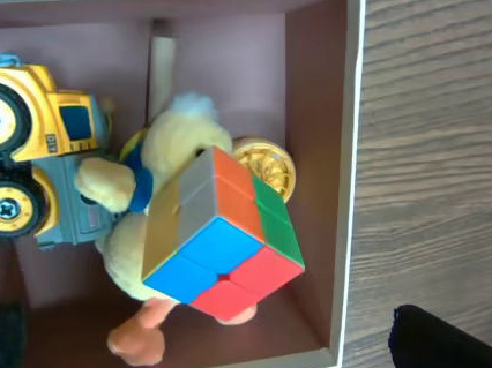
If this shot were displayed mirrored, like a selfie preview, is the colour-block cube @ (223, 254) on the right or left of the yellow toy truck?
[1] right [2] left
2
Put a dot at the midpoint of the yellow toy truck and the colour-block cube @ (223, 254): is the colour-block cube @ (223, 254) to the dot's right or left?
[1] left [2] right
2
